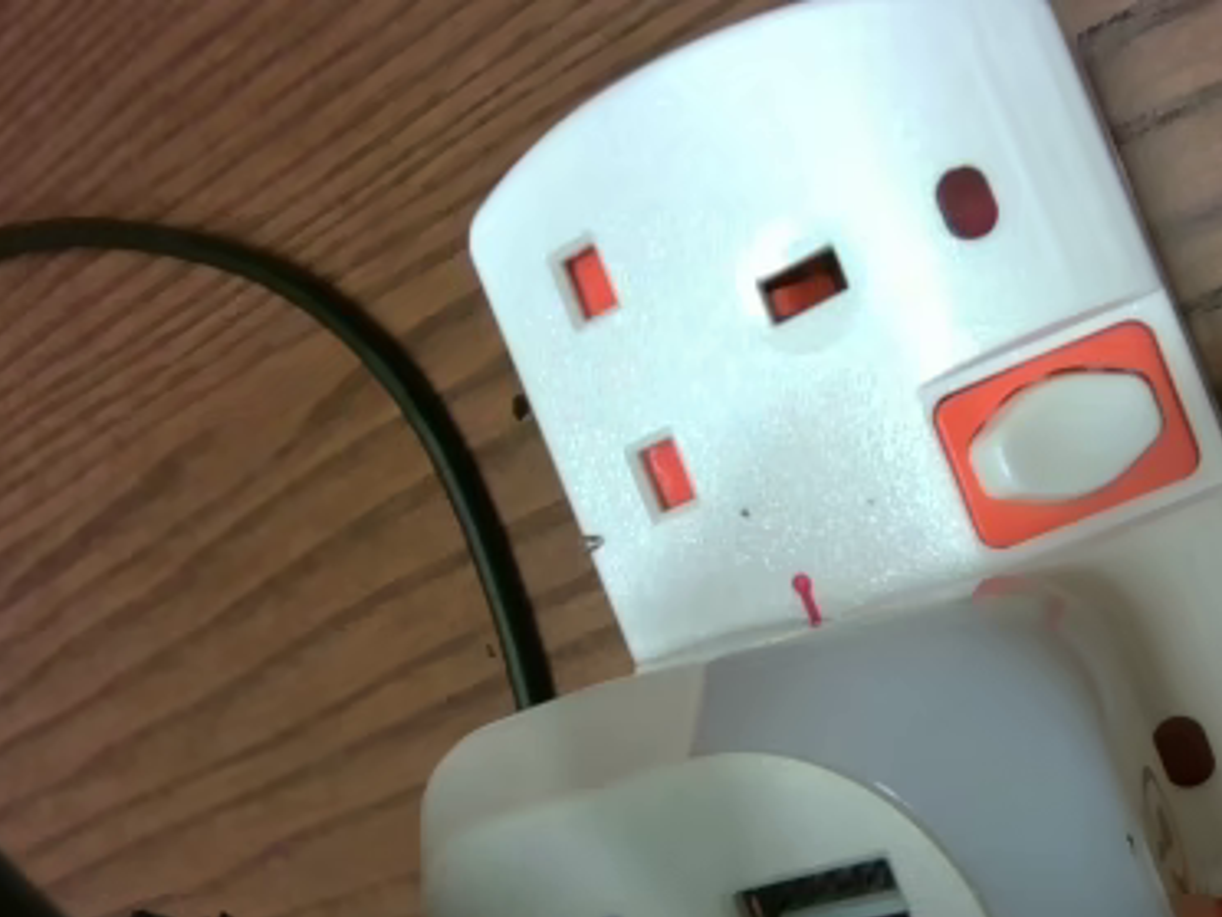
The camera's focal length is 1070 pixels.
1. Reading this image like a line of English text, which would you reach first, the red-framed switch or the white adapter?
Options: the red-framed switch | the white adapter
the white adapter
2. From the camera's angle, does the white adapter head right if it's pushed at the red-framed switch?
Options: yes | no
yes
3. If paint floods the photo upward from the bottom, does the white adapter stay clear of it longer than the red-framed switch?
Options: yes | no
no
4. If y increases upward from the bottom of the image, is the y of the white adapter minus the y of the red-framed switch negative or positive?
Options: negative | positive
negative
